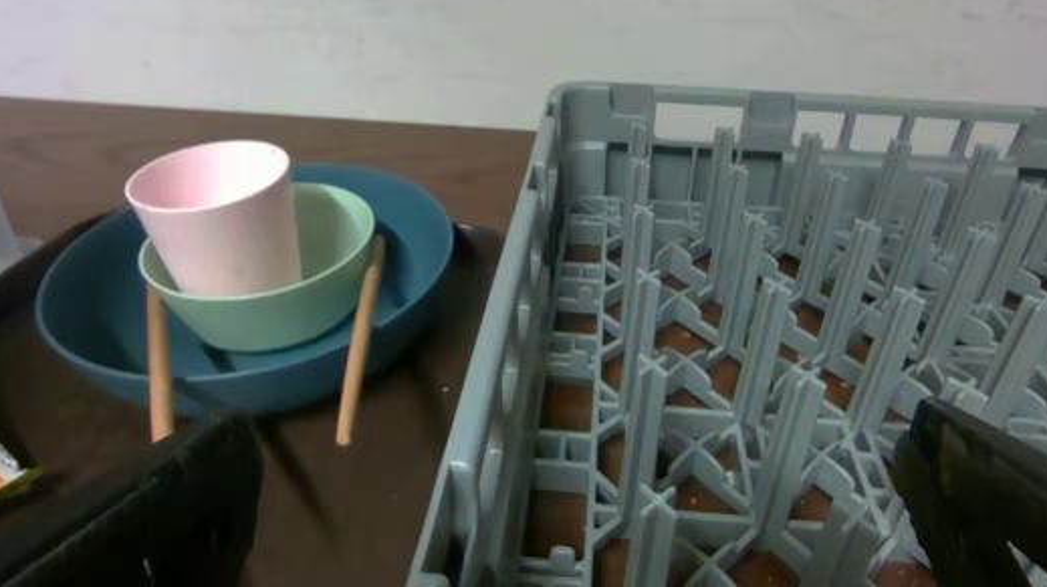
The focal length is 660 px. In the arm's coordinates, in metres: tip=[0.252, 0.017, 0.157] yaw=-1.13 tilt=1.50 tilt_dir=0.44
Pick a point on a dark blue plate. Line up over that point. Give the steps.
Dark blue plate: pixel (273, 382)
Spot straight below the gripper: below the picture
Offset right in the picture ≈ -0.128 m
Offset up in the picture ≈ 0.146 m
Picture right, in the arm's axes = (cos(yaw), sin(yaw)) = (cos(-1.13), sin(-1.13)) = (0.427, -0.904)
Picture up, in the arm's axes = (-sin(yaw), cos(yaw)) = (0.904, 0.427)
Move = offset right × picture right + offset up × picture up = -0.128 × (0.427, -0.904) + 0.146 × (0.904, 0.427) = (0.077, 0.178) m
New position = tip + move = (0.252, 0.017) + (0.077, 0.178) = (0.329, 0.195) m
Length of the move = √(0.077² + 0.178²) = 0.194 m
Lined up before moving (within 0.02 m)? 0.194 ≥ 0.02, so no
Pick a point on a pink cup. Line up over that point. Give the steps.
Pink cup: pixel (233, 257)
Spot straight below the gripper: below the picture
Offset right in the picture ≈ -0.163 m
Offset up in the picture ≈ 0.200 m
Picture right, in the arm's axes = (cos(yaw), sin(yaw)) = (cos(-1.13), sin(-1.13)) = (0.427, -0.904)
Picture up, in the arm's axes = (-sin(yaw), cos(yaw)) = (0.904, 0.427)
Move = offset right × picture right + offset up × picture up = -0.163 × (0.427, -0.904) + 0.200 × (0.904, 0.427) = (0.111, 0.233) m
New position = tip + move = (0.252, 0.017) + (0.111, 0.233) = (0.363, 0.250) m
Length of the move = √(0.111² + 0.233²) = 0.258 m
Lined up before moving (within 0.02 m)? 0.258 ≥ 0.02, so no
